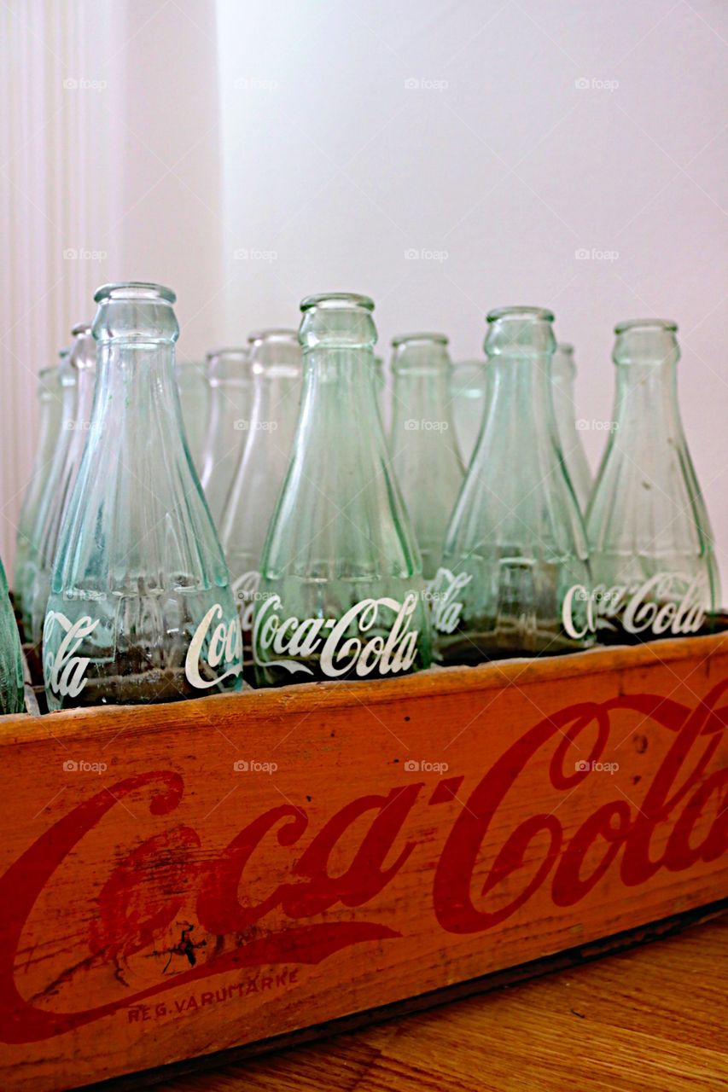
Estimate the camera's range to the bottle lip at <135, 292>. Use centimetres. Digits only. 39.1
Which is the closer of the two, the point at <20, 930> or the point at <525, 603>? point at <20, 930>
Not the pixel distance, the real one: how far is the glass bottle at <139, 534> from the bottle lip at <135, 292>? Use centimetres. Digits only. 7.7
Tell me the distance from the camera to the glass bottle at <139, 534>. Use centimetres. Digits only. 39.8
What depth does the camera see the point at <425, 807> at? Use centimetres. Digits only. 40.4
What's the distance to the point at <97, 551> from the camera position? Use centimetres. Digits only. 39.7
